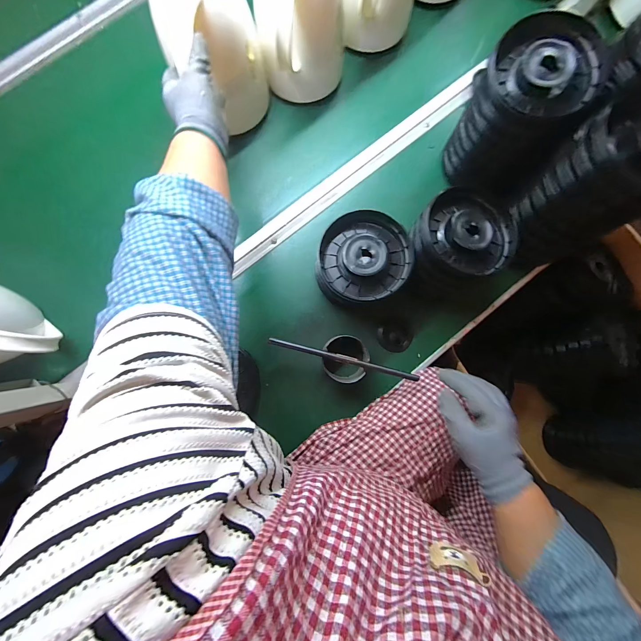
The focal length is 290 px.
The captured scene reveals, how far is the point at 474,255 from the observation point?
436 millimetres

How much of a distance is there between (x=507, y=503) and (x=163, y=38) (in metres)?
0.738

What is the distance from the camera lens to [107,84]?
0.568 m

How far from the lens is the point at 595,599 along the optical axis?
0.899ft

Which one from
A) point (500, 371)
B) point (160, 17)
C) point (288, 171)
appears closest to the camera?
point (160, 17)

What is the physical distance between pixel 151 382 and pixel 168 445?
0.046m

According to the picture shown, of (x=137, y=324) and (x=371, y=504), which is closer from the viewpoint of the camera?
(x=137, y=324)

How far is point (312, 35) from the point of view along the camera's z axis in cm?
42.8

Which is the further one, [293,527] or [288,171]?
[288,171]

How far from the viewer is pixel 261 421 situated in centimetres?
48.2

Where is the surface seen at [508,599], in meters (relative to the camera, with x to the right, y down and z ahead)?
(0.158, 0.235, 0.245)

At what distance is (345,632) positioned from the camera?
0.543 feet

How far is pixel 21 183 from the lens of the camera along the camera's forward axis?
576 mm

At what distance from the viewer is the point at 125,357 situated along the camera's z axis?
0.204 meters

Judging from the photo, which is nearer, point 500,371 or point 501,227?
point 501,227

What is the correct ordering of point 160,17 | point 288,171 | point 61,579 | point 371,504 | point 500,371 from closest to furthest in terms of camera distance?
point 61,579 < point 371,504 < point 160,17 < point 288,171 < point 500,371

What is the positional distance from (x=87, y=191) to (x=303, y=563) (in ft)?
2.584

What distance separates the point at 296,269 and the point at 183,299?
11.62 inches

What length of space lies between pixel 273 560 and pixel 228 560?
31 millimetres

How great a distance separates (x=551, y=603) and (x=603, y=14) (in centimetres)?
99.6

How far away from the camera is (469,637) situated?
6.94 inches

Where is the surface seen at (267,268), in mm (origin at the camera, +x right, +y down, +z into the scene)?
(-94, -92, 514)

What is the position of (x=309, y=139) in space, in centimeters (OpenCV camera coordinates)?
(-2.1, -34.4, 55.3)
